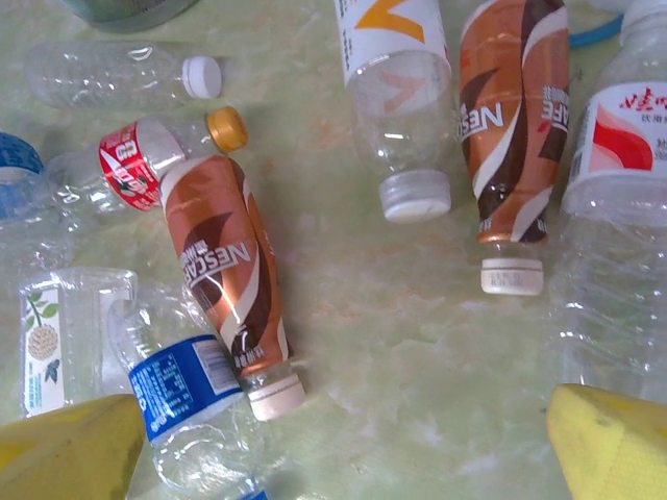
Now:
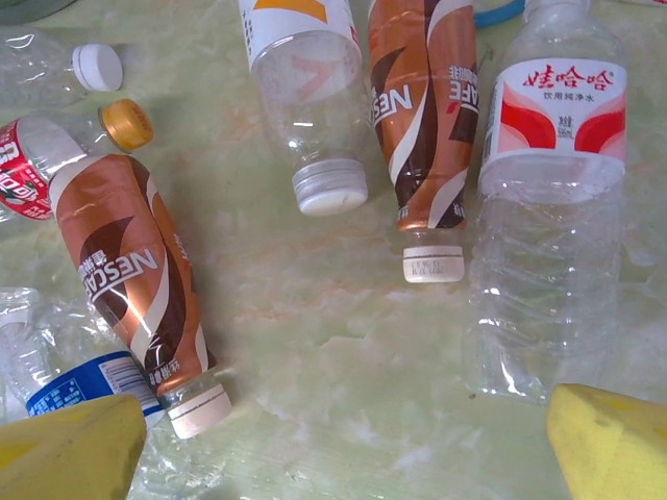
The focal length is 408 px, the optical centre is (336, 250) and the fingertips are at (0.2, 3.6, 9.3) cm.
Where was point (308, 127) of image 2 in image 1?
[398, 139]
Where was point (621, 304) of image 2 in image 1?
out of view
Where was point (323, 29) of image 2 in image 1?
[420, 49]
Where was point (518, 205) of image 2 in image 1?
[608, 224]
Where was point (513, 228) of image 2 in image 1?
[601, 246]
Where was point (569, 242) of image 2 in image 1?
[660, 263]
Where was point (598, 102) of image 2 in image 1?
out of view
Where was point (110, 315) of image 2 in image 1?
[205, 300]
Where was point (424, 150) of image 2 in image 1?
[511, 166]
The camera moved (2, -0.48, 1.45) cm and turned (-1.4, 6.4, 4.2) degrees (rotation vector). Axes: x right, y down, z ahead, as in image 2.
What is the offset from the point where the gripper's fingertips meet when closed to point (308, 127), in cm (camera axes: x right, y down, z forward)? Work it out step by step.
In image 1: (398, 139)
Lens distortion: small
Without the rotation = (398, 139) rotated by (1.4, -6.4, -4.2) degrees = (344, 127)
Shift in x = 344 - 308 = 36 px
Pixels from centre = 344 - 336 = 8 px
Depth = (focal length * move right - pixels from centre * move ahead) / shift = (408 * 2 - 8 * 1.45) / 36 = (816 - 11.6) / 36 = 804.4 / 36 = 22.3 cm
Right of the camera = (x - centre x) * depth / focal length = (308 - 336) * 22.3 / 408 = -1.5 cm
Down from the camera = (y - centre y) * depth / focal length = (127 - 250) * 22.3 / 408 = -6.7 cm
From the fingertips = (right, down, depth) - fingertips = (-1.5, -6.7, 22.3) - (0.2, 3.6, 9.3) = (-1.7, -10.3, 13.0) cm
Would closing now pinch that exact spot? no
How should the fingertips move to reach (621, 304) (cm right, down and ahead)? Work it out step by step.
In image 1: out of view, so can't triangulate
Depth by eye ~ 21.7 cm
Right of the camera ~ 15.4 cm
Down from the camera ~ 2.9 cm
From the fingertips = (right, down, depth) - fingertips = (15.4, 2.9, 21.7) - (0.2, 3.6, 9.3) = (15.2, -0.7, 12.4) cm
Would closing now pinch that exact spot? no
